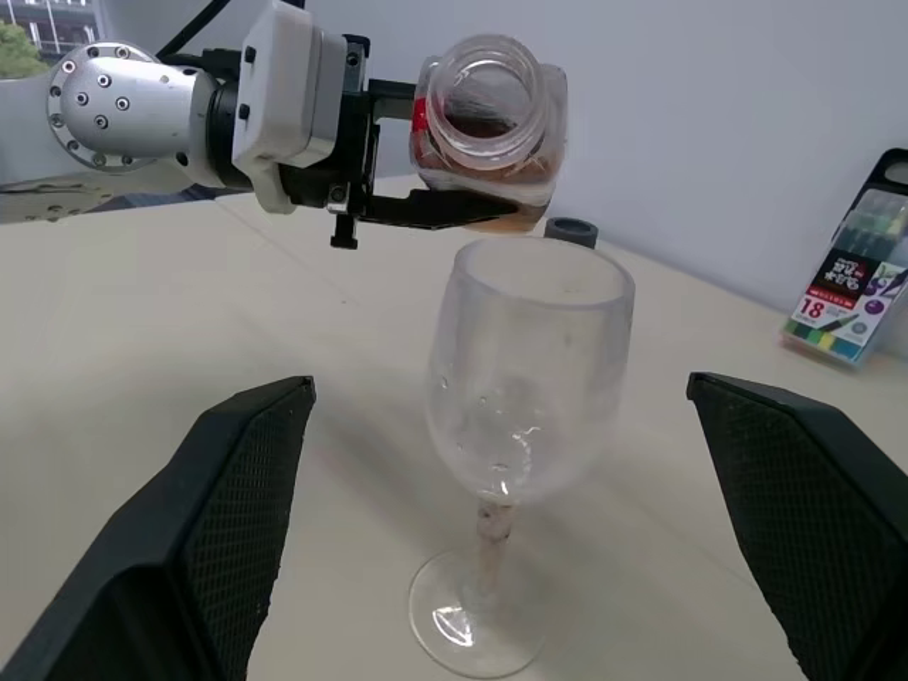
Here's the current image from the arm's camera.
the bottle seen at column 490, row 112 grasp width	60 mm
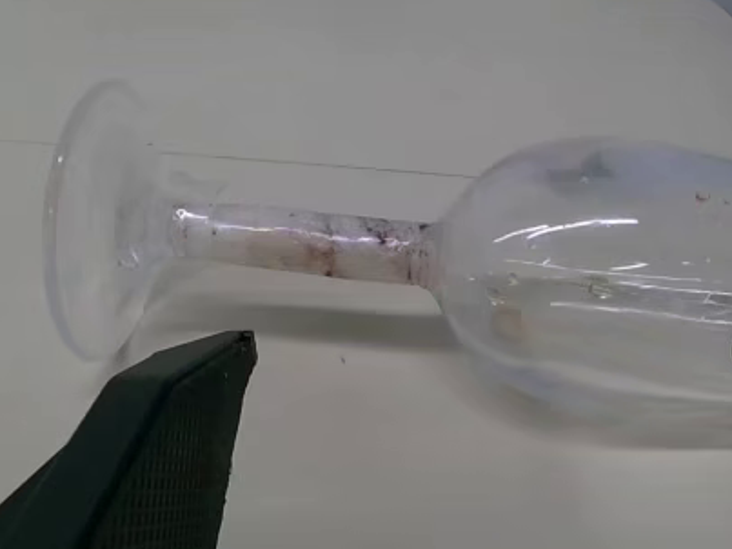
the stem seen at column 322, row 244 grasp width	16 mm
